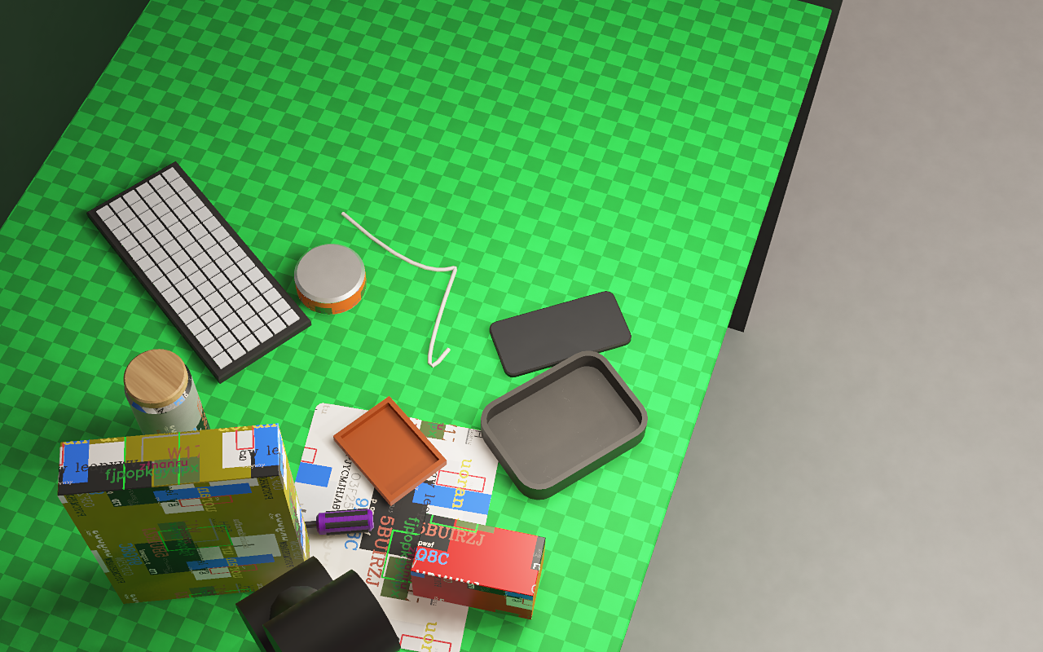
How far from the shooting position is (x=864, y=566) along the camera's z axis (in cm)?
256.3

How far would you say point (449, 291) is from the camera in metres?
1.792

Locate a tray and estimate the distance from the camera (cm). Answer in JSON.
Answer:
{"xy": [563, 425], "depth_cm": 170.2}

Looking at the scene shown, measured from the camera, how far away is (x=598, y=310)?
1.777 m

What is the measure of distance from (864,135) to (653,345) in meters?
1.458

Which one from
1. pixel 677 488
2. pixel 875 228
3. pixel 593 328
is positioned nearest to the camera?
pixel 593 328

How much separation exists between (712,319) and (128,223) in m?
0.727

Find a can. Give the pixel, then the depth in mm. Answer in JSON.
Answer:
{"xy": [330, 279], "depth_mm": 1760}

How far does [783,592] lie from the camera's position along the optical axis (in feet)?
8.317

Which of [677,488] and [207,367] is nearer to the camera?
[207,367]

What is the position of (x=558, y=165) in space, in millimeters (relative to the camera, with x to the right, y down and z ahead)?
(48, -206, 1896)

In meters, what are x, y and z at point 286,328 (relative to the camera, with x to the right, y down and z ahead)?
(-0.279, 0.002, 1.749)

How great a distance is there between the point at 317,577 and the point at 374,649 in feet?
0.661

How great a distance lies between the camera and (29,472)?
5.452 ft

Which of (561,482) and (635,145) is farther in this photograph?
(635,145)

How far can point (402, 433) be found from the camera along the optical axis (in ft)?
5.552

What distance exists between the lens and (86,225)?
1.834 metres

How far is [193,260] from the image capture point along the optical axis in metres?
1.794

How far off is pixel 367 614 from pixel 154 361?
1.613ft
